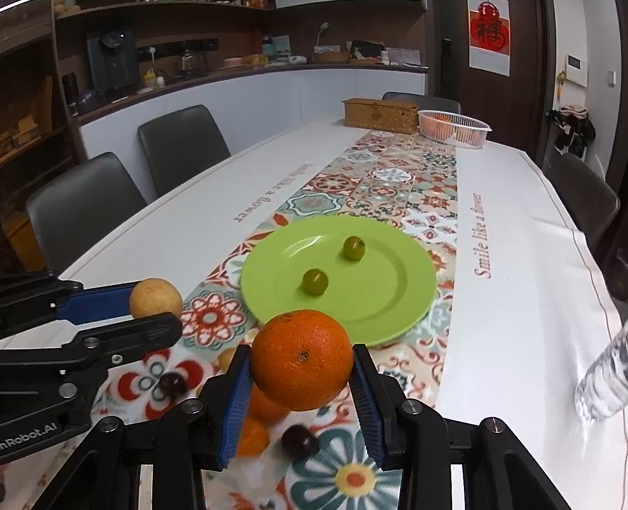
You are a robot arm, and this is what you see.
Give me the range from the camera to the plate @ (391, 298). In millimeters, please.

~297 millimeters

If I'm looking through this camera, how far away is the surface at (130, 62), in millimeters?

~987 millimeters

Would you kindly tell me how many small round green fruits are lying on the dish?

There are two small round green fruits on the dish.

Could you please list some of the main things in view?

Robot grippers, fruit, a plate, a table, chairs, baskets

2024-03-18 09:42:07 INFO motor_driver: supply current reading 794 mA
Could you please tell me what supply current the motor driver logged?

The motor driver logged a supply current of 794 mA.

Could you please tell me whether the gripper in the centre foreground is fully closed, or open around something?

Open, around an orange

